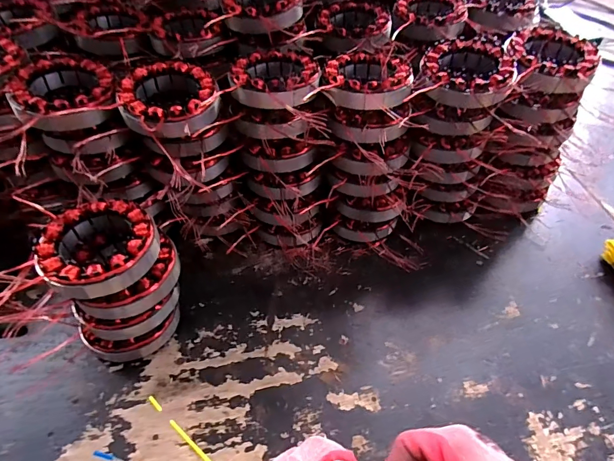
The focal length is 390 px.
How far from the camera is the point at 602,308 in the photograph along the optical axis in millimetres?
411

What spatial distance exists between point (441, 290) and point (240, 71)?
1.002 feet

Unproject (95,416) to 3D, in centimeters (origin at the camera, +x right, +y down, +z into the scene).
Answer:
(-17.9, 15.8, 33.3)

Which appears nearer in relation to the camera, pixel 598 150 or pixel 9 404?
pixel 9 404

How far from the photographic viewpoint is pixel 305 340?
38.6 cm

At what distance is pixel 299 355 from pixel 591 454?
0.831 ft

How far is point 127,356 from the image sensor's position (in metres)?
0.355

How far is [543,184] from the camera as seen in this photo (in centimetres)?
47.0

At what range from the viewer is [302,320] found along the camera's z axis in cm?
40.1

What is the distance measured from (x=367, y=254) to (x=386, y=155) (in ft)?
0.406

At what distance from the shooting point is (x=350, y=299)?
1.373ft

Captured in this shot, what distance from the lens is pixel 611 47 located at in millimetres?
822

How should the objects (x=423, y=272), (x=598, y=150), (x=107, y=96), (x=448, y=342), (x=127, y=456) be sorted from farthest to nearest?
1. (x=598, y=150)
2. (x=423, y=272)
3. (x=448, y=342)
4. (x=107, y=96)
5. (x=127, y=456)

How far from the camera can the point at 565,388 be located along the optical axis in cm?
35.5

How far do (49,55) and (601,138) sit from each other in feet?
2.430

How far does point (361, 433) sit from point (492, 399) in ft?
0.400

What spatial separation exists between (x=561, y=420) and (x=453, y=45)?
36.6cm

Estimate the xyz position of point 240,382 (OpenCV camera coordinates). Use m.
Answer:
(-0.061, 0.138, 0.356)

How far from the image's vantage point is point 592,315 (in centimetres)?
40.5

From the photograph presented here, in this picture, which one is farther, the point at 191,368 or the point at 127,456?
the point at 191,368

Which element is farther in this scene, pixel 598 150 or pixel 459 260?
pixel 598 150

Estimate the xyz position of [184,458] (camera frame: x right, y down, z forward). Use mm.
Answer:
(-98, 183, 314)

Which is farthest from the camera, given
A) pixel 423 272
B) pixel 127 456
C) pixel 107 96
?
pixel 423 272
